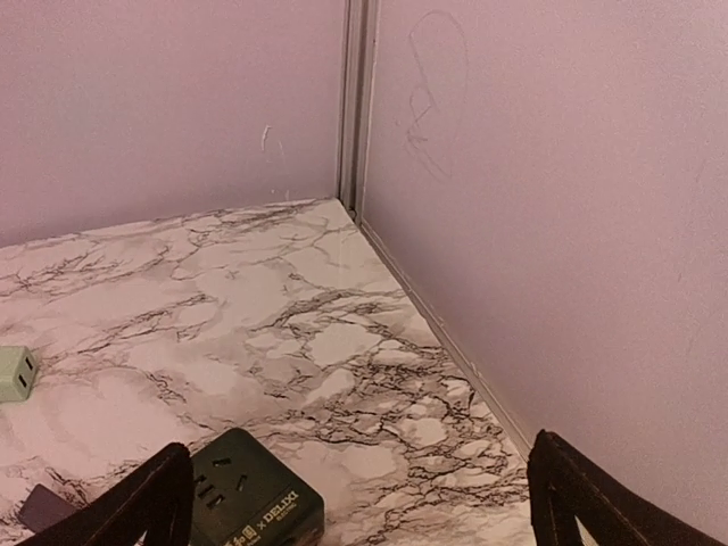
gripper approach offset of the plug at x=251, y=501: 2cm.
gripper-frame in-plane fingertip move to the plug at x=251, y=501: Left 4cm, down 6cm.
